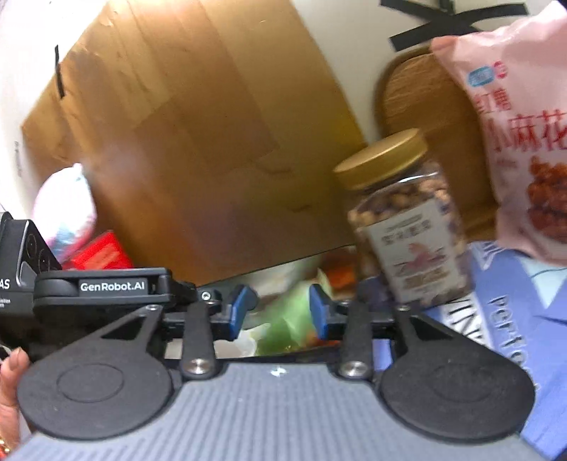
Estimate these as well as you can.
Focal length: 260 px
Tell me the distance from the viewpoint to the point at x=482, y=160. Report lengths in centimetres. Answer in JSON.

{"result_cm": 21.3}

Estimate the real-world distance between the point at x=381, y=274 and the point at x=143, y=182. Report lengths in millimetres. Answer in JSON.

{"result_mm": 343}

